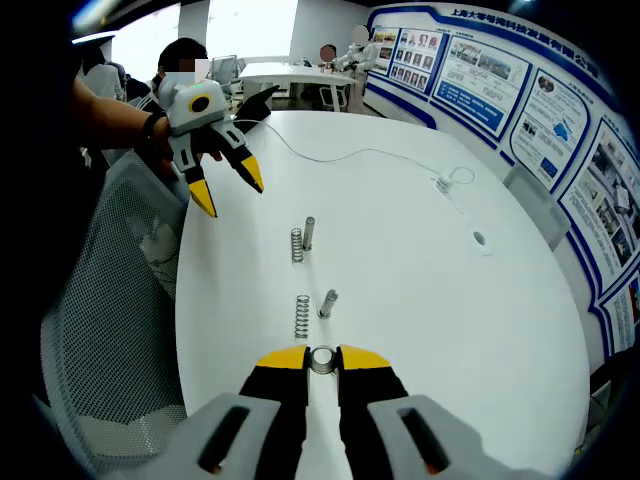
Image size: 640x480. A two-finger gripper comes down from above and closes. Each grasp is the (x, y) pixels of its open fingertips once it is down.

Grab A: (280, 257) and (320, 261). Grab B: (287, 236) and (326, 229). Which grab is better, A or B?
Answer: B

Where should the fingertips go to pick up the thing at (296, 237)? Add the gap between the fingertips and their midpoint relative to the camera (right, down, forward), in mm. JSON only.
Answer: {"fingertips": [[304, 219], [308, 252]], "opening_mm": 58, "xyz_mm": [-24, -15, 289]}

